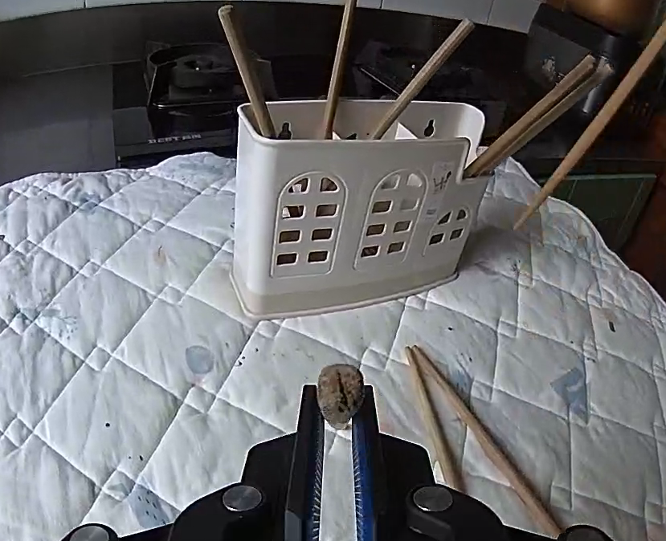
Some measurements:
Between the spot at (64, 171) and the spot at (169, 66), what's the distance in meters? About 0.260 m.
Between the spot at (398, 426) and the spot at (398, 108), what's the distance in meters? About 0.198 m.
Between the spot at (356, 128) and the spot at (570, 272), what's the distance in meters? About 0.275 m.
